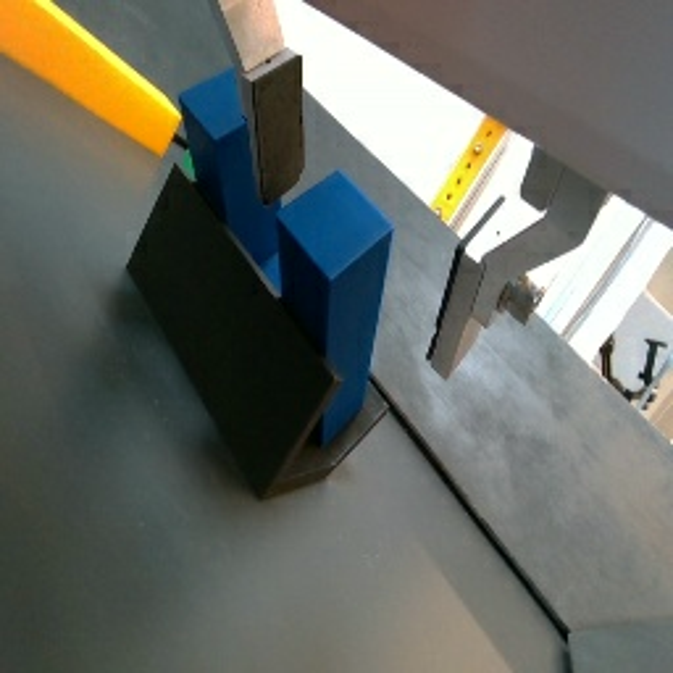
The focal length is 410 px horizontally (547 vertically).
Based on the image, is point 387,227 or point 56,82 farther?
point 56,82

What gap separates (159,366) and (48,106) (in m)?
0.209

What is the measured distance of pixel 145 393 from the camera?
0.157 m

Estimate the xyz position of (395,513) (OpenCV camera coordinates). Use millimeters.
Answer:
(40, 78, 244)

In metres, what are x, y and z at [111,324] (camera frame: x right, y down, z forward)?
(-0.090, -0.005, 0.170)

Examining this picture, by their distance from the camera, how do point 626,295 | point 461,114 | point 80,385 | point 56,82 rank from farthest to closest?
point 461,114 → point 626,295 → point 56,82 → point 80,385

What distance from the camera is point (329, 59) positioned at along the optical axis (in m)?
0.656

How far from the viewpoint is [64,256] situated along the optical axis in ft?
0.584

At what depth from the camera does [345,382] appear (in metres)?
0.188

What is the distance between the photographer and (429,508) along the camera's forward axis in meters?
0.290

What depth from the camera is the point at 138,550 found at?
11.1 centimetres

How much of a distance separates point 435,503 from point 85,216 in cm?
26.6

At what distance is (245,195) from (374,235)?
0.073 m

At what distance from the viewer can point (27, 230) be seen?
0.566ft

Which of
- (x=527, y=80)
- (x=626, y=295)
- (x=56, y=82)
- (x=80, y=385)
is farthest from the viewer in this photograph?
(x=626, y=295)

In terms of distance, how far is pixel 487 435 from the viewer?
37.5cm

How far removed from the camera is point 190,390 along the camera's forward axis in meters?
0.180

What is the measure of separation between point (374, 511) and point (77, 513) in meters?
0.156

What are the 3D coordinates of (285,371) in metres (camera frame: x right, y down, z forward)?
(-0.017, 0.010, 0.162)

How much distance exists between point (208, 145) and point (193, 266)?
42 mm

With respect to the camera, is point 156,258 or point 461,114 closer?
point 156,258

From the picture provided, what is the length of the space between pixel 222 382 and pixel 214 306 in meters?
0.026

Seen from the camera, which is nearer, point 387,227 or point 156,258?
point 387,227
